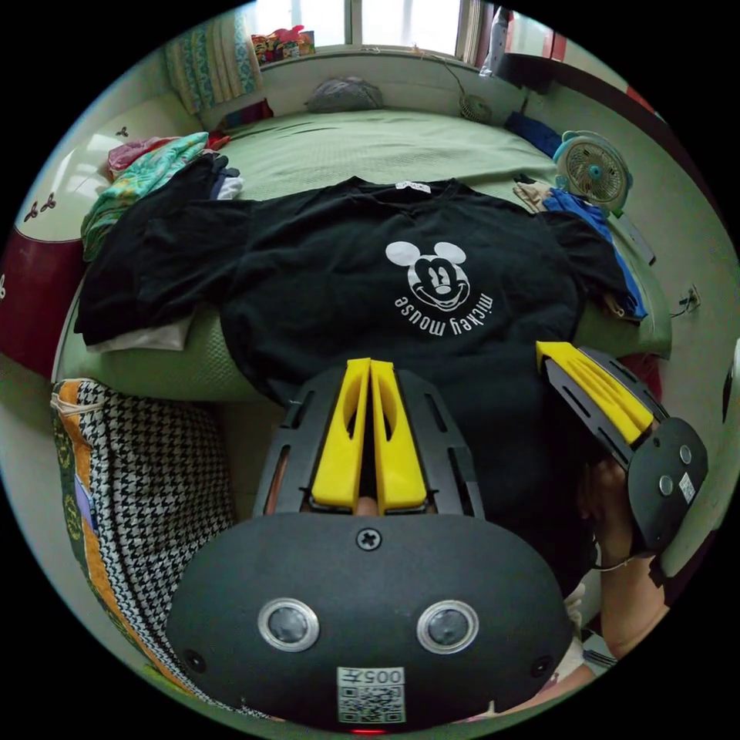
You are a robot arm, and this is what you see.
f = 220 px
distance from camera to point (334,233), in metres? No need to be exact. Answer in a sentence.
Point (334,233) sits 0.28 m from the camera.
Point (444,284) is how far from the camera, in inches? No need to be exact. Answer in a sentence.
Along the camera's viewing axis, point (444,284) is 10 in out.
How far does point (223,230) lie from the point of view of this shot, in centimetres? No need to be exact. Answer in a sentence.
Measured from the camera, point (223,230) is 24 cm away.
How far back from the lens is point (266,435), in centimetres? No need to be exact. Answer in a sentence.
The camera is separated from point (266,435) by 63 cm.
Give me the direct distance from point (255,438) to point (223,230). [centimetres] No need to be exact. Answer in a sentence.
The vector from point (255,438) to point (223,230) has a length of 60 cm.
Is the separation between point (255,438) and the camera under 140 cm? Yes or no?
Yes.
